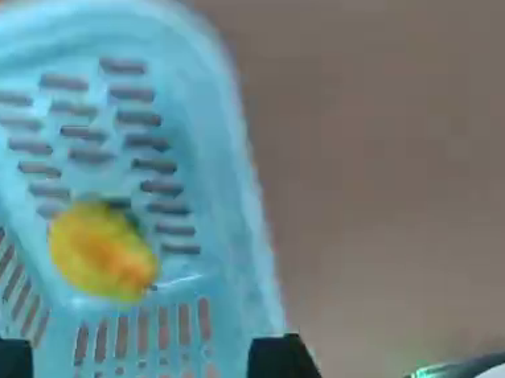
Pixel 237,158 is 18.5 centimetres above the table.
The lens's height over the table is 39.3 centimetres.
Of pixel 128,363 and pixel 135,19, pixel 128,363 is lower.
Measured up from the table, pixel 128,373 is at 9.0 centimetres.
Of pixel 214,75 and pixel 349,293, pixel 349,293 is lower.
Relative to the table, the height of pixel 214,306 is 4.6 centimetres.
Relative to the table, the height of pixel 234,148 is 18.5 centimetres.
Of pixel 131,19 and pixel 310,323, pixel 310,323 is lower.
